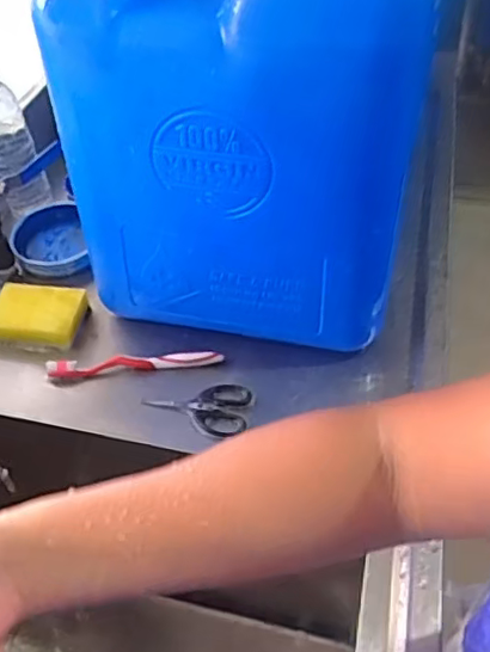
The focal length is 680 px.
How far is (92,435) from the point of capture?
676 millimetres

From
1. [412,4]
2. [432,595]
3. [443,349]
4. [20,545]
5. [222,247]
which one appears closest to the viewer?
[20,545]

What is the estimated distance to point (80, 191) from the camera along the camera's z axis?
0.653 m

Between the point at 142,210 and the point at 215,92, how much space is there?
0.150 metres

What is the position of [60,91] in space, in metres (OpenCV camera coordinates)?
(-0.157, -0.200, 0.565)

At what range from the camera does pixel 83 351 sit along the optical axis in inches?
29.40

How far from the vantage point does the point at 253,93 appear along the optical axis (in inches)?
20.32

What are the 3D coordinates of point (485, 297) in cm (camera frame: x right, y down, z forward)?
(66.0, -7.9, 191.5)

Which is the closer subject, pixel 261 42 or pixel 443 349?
pixel 261 42

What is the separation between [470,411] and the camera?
14.66 inches

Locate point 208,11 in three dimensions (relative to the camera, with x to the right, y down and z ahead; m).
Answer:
(-0.028, -0.248, 0.523)

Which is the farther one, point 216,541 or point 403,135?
point 403,135

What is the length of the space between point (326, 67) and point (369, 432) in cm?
27.8

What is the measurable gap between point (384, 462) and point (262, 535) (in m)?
0.077

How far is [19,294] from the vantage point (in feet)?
2.517

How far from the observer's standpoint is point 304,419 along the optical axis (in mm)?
403

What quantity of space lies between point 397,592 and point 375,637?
1.48 inches

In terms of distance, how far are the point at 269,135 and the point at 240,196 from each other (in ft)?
0.214

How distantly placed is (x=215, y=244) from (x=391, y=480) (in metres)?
0.317

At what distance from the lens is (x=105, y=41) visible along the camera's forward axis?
52.4 centimetres

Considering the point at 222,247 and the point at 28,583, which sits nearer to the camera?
the point at 28,583

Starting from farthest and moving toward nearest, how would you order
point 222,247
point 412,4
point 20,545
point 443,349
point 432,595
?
1. point 443,349
2. point 222,247
3. point 432,595
4. point 412,4
5. point 20,545

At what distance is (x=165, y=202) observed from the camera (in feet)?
2.005
